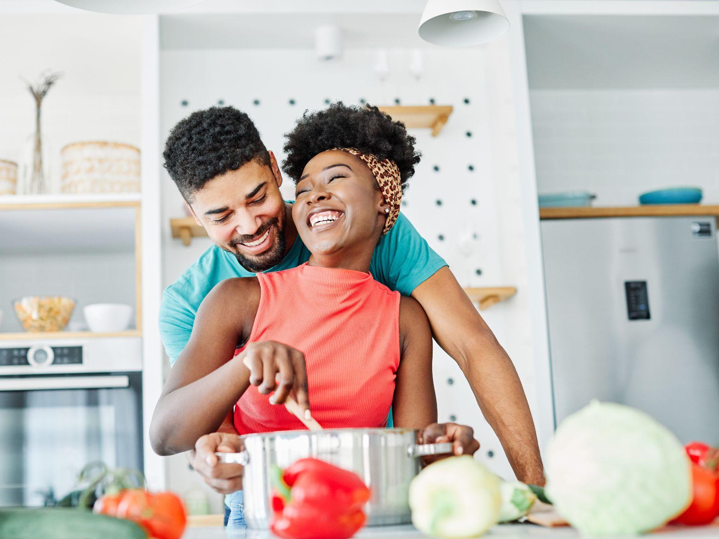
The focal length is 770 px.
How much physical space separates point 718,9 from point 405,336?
263 centimetres

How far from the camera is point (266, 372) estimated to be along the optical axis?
81cm

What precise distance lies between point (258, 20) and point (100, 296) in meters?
1.28

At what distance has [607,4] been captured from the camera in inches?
122

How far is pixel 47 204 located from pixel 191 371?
1.90m

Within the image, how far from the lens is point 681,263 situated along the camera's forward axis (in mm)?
3156

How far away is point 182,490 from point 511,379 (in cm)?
196

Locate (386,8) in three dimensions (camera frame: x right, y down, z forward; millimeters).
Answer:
(103, -1018, 3027)

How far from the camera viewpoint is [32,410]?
8.56 ft

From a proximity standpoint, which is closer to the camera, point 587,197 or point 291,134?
point 291,134

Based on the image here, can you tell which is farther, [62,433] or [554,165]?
[554,165]

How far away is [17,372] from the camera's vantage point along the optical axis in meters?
2.61

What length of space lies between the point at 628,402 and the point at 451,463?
102 inches

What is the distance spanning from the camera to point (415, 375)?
3.98 feet

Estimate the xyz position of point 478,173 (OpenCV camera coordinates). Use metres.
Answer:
(0.50, -0.40, 3.27)

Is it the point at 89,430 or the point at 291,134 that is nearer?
the point at 291,134

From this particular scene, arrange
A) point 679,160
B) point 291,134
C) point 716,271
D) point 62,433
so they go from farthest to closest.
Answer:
point 679,160 → point 716,271 → point 62,433 → point 291,134

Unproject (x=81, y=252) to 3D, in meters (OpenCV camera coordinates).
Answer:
(-1.16, -0.07, 3.20)

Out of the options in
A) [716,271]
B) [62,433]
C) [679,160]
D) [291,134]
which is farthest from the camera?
[679,160]

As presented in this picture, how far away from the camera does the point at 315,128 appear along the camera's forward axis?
1495 mm

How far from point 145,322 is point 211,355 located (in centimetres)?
164

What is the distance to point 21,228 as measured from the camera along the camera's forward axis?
2918mm

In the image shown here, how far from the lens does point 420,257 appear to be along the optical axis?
1447mm
